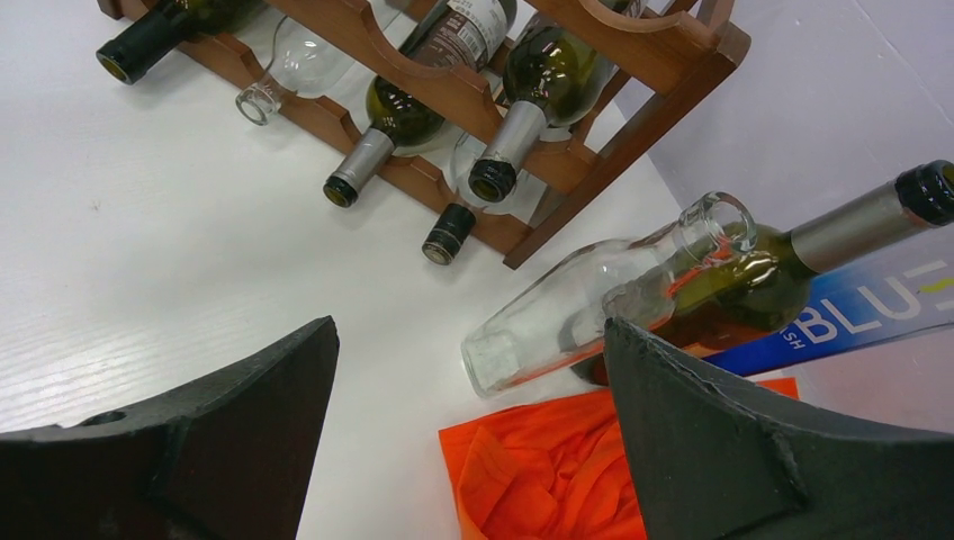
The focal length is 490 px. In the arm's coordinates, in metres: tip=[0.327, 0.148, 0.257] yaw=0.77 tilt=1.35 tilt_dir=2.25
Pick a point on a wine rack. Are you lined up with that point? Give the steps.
Wine rack: at (674, 50)
Where the gripper would land if lowered vertically: (348, 428)
Gap right in the image ≈ 0.112 m
Gap up in the image ≈ 0.164 m
Image right, in the arm's axes = (cos(yaw), sin(yaw)) = (cos(0.77), sin(0.77)) = (0.718, 0.696)
Image up, in the arm's axes = (-sin(yaw), cos(yaw)) = (-0.696, 0.718)
Move = gap right × image right + gap up × image up = 0.112 × (0.718, 0.696) + 0.164 × (-0.696, 0.718) = (-0.034, 0.196) m
Goal = tip + move = (0.327, 0.148) + (-0.034, 0.196) = (0.293, 0.344) m
Distance to move = √((-0.034)² + 0.196²) = 0.199 m
Lined up (within 0.02 m)? 0.199 ≥ 0.02, so no
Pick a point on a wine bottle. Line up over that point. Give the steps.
Wine bottle: at (558, 73)
Where the gripper would land if lowered vertically: (348, 428)
Gap right in the image ≈ 0.093 m
Gap up in the image ≈ 0.218 m
Image right, in the arm's axes = (cos(yaw), sin(yaw)) = (cos(0.77), sin(0.77)) = (0.718, 0.696)
Image up, in the arm's axes = (-sin(yaw), cos(yaw)) = (-0.696, 0.718)
Move = gap right × image right + gap up × image up = 0.093 × (0.718, 0.696) + 0.218 × (-0.696, 0.718) = (-0.085, 0.221) m
Goal = tip + move = (0.327, 0.148) + (-0.085, 0.221) = (0.242, 0.369) m
Distance to move = √((-0.085)² + 0.221²) = 0.237 m
Lined up already (within 0.02 m)? 0.237 ≥ 0.02, so no
